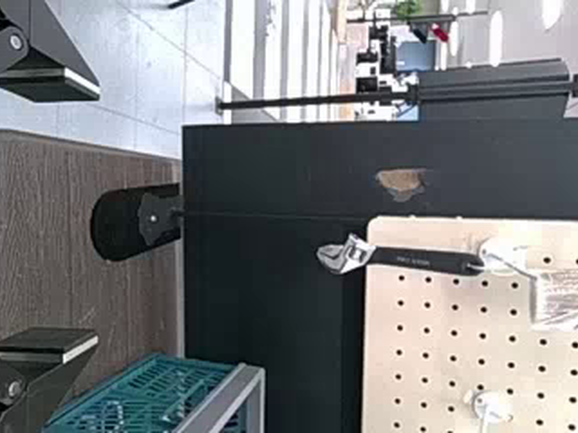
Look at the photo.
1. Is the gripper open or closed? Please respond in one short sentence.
The gripper is open.
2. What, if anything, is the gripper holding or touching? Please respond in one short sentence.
The gripper does not appear to be holding or touching anything.
3. The pegboard at (452, 361) nearer to the lens than the point at (266, 145)?
yes
4. At what distance from the camera does the black-handled wrench at (401, 258) appear? (Unit: m)
0.370
5. What distance separates the spot at (271, 298) from the camera? (Unit: m)
0.543
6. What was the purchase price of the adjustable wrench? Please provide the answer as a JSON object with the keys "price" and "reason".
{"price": null, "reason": "The purchase price cannot be determined from the photograph."}
7. Is the point at (170, 107) set back farther from the camera than the spot at (9, 226)?
yes
